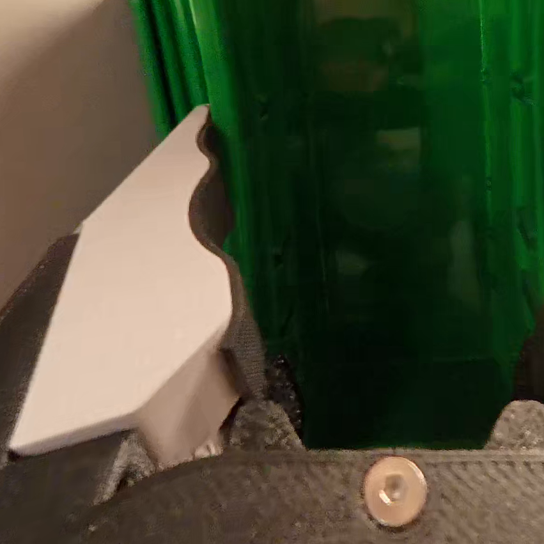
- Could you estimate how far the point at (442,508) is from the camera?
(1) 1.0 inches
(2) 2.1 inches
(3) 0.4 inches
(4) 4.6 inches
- 2
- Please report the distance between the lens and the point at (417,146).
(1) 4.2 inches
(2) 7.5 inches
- 2
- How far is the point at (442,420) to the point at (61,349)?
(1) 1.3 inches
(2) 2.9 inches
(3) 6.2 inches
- 3
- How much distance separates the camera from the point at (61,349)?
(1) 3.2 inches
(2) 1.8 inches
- 1
